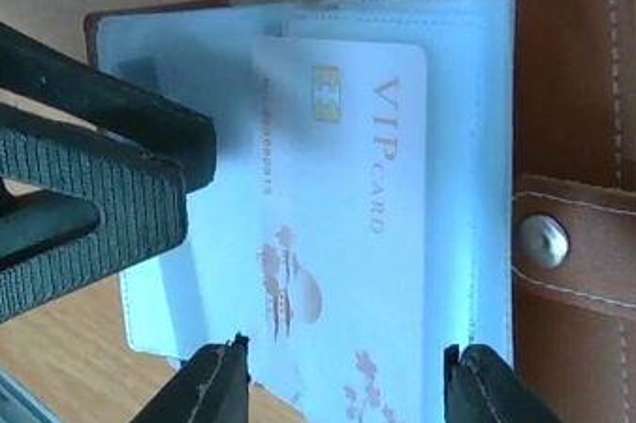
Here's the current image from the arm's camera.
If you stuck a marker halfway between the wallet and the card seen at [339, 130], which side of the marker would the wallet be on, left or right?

Right.

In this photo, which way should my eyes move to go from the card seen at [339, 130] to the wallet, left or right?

Right.

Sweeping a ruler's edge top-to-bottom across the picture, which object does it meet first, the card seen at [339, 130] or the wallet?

The card.

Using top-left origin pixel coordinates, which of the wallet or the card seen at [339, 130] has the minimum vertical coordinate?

The card.

